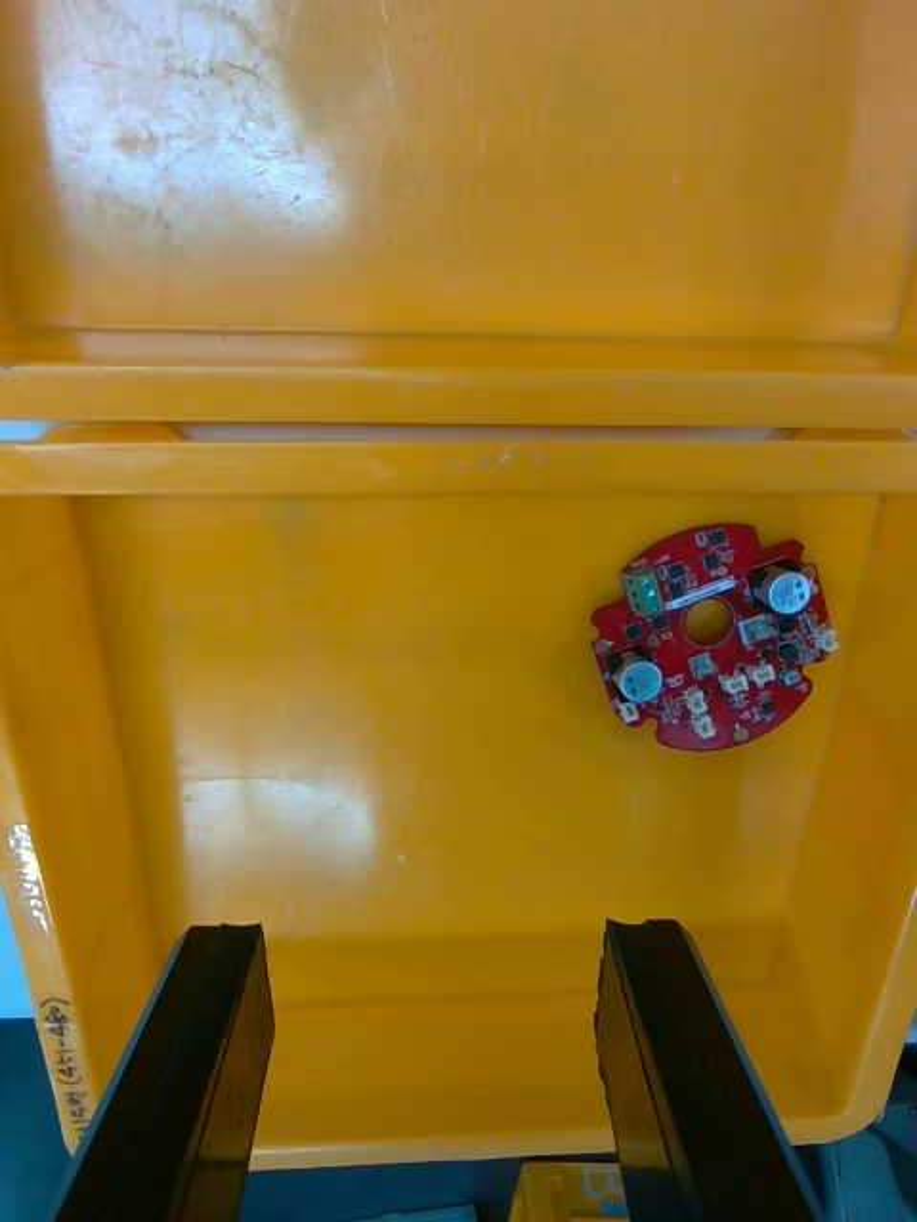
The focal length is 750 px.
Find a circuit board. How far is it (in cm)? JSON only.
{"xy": [768, 617], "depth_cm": 29.0}
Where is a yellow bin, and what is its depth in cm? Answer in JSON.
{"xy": [390, 711], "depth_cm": 30.7}
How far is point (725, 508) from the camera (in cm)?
28.4
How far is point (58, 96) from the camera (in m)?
0.223
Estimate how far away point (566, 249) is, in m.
0.247
